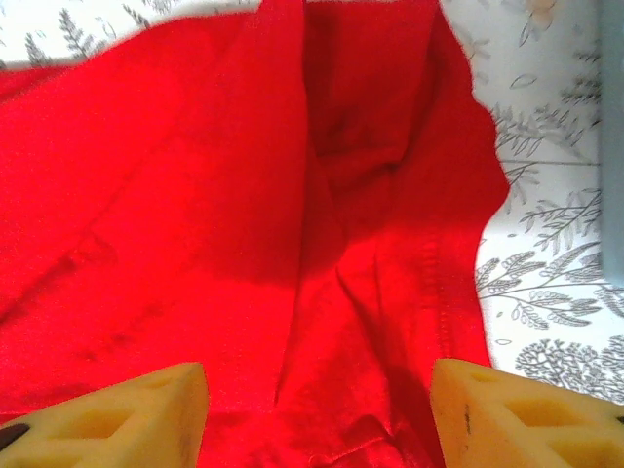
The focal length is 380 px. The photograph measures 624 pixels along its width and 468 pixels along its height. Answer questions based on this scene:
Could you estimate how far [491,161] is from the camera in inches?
6.33

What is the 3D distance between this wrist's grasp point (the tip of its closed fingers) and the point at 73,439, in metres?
0.052

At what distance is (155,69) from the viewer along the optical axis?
0.154 meters

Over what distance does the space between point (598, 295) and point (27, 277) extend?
0.796 ft

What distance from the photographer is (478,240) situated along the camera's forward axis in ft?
0.537

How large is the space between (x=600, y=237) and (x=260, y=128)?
5.99 inches

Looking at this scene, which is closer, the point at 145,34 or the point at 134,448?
the point at 134,448

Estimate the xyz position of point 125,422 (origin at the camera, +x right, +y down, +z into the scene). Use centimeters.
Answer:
(-3.3, 3.3, 6.6)

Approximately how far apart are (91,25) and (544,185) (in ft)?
0.719

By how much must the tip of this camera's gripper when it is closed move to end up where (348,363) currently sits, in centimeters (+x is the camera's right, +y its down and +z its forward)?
(1.3, 1.9, 6.7)

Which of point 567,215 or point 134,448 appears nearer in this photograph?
point 134,448

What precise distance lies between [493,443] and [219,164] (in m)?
0.131

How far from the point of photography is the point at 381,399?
0.156 m

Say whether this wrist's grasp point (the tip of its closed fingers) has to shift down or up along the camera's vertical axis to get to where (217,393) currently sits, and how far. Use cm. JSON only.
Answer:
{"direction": "down", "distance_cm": 2.8}

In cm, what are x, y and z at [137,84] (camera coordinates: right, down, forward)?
(-7.2, -6.1, 15.4)

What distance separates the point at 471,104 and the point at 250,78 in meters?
0.093

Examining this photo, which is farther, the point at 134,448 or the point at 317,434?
the point at 317,434

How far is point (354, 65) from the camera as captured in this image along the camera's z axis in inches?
6.03

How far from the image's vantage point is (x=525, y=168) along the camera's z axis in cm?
16.8

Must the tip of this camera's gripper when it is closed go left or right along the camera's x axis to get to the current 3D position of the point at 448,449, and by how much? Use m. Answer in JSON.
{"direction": "right", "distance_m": 0.029}

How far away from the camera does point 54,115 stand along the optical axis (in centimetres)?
15.4

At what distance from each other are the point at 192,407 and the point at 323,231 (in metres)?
0.090

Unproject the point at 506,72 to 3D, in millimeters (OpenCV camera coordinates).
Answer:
(86, -73, 170)

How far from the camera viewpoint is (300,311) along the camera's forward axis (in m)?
0.161

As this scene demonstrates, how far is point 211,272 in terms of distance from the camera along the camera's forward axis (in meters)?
0.156
